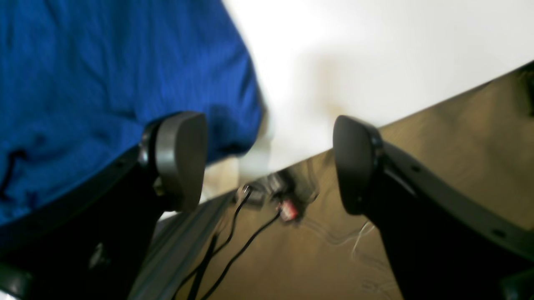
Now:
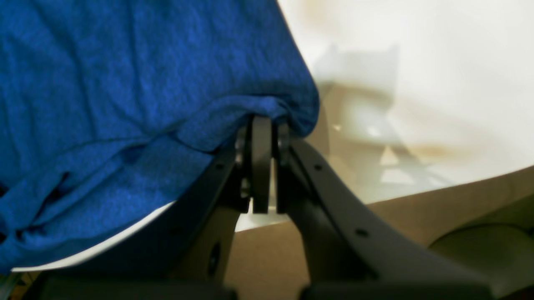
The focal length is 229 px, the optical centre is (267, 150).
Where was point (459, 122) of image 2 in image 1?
[414, 25]
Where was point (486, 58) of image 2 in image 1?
out of view
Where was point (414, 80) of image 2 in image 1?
out of view
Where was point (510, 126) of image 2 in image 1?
[465, 22]
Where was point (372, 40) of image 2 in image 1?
out of view
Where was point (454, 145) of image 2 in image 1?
[416, 53]
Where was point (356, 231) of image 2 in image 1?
on the gripper
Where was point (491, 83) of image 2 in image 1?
out of view
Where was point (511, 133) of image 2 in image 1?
[470, 31]
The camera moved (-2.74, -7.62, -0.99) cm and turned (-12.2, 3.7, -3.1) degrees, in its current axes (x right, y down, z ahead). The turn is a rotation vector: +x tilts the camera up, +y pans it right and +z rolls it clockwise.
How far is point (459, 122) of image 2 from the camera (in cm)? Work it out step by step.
Same point in image 1: (414, 25)
Lens distortion: small
With the camera's turn undone = (414, 25) rotated by (12.2, -3.7, 3.1) degrees = (422, -31)
Shift in y = -31 - 122 = -153 px
Pixels from centre = -31 - 150 = -181 px
Depth = (focal length * move down - pixels from centre * move ahead) / shift = (229 * (-7.62) - (-181) * (-0.99)) / (-153) = (-1744.98 - 179.19) / (-153) = -1924.17 / (-153) = 12.6 cm
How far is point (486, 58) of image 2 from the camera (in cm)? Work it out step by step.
Same point in image 1: out of view, so can't triangulate
Depth by eye ~ 10.9 cm
